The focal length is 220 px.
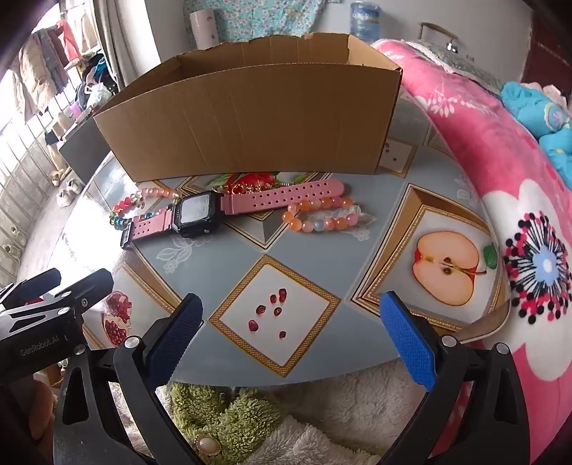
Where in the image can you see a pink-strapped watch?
[195, 215]

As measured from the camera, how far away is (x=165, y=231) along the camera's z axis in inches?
6.27

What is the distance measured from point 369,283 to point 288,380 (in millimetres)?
76

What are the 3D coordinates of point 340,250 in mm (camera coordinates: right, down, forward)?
(32, 10, 143)

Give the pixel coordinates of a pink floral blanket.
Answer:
(501, 172)

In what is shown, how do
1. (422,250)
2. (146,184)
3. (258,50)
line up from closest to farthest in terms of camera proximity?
(422,250) < (146,184) < (258,50)

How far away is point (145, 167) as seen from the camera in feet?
0.611

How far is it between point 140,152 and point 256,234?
0.153m

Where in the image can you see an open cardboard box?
(250, 118)

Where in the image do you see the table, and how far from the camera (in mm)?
[375, 229], 149 mm

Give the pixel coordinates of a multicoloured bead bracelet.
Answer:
(139, 202)

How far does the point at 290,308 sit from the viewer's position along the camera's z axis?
0.124 metres

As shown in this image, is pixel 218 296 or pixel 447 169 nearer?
pixel 218 296

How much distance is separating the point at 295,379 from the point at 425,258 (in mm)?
118

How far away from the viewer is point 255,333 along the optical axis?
0.383ft

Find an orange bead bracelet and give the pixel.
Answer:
[322, 216]

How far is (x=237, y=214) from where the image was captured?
0.165 m

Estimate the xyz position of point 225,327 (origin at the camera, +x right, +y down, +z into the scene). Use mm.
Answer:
(-40, 55, 120)

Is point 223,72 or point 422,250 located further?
point 422,250

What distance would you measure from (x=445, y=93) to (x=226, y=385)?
56.6 centimetres

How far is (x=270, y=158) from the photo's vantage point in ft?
0.600

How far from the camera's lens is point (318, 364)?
104 mm

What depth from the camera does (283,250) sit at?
14.5 cm
